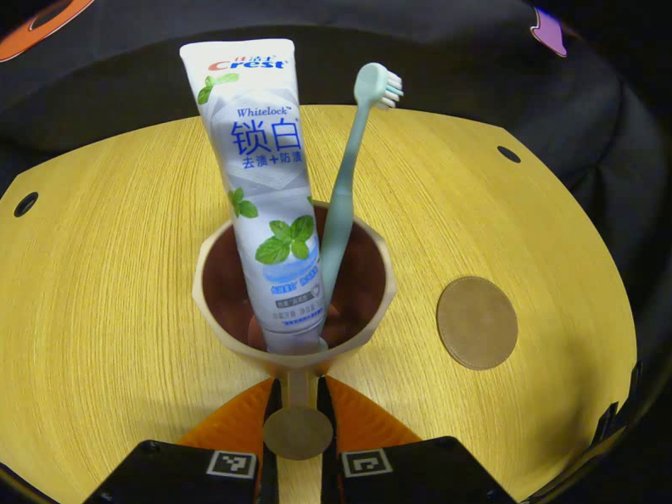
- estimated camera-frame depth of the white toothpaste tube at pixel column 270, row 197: 10.1 cm.
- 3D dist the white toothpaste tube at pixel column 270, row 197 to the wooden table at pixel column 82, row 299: 24.7 cm.
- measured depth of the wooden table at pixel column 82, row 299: 17.7 cm.
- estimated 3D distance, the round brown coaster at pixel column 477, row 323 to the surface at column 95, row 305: 37.0 cm.
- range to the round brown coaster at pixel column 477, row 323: 22.8 cm.
